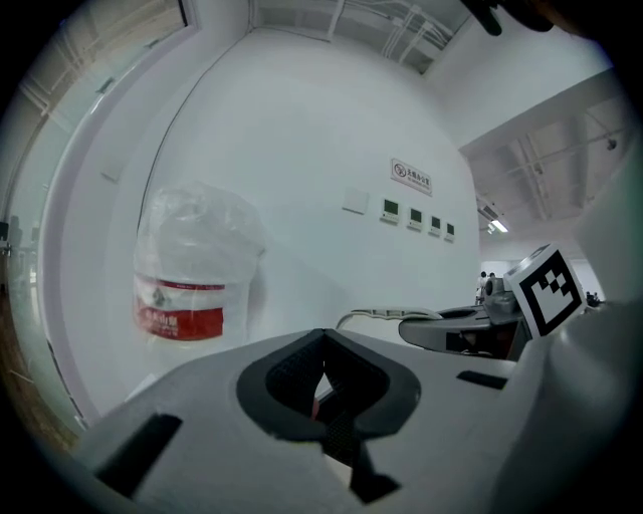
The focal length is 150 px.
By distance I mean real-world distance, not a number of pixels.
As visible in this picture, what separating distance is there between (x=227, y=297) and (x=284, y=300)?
22.5 centimetres

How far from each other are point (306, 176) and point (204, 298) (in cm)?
46.6

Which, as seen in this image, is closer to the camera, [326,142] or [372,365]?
[372,365]

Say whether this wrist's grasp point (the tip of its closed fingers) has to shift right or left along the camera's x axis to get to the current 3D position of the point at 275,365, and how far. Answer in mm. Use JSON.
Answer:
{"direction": "left", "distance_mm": 30}

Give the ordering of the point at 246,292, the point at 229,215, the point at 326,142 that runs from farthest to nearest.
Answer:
1. the point at 326,142
2. the point at 246,292
3. the point at 229,215

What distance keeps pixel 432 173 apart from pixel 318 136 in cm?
61.6

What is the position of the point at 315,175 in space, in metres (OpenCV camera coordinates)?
(-0.020, -0.285, 0.491)

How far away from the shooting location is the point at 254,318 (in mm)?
424

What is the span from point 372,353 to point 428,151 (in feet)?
3.435

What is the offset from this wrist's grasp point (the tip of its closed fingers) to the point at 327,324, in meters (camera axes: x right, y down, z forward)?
(0.010, 0.175, 0.368)

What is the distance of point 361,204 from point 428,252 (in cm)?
38.3

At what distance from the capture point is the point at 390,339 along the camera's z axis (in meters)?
0.530

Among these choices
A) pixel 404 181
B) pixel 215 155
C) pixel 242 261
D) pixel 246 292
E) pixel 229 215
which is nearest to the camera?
pixel 229 215

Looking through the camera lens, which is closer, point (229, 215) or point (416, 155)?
point (229, 215)

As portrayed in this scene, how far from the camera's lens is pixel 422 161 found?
0.627 meters

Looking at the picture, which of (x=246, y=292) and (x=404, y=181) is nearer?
(x=246, y=292)

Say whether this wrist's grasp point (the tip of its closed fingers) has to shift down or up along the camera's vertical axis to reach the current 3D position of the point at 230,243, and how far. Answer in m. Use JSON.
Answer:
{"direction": "up", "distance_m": 0.074}

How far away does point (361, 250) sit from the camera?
519mm

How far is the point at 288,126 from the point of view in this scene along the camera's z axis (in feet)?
1.559

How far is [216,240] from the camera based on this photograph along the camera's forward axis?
20.6 cm

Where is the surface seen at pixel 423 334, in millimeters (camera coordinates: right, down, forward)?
(109, 84, 133)

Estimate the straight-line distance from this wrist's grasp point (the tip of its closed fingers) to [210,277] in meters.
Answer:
0.211

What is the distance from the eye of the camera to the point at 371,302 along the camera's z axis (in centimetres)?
52.0

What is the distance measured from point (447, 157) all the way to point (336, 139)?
79.0 cm

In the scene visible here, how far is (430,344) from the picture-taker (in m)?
0.125

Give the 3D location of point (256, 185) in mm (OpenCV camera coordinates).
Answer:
(-211, -232, 443)

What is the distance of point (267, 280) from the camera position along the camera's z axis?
0.441 m
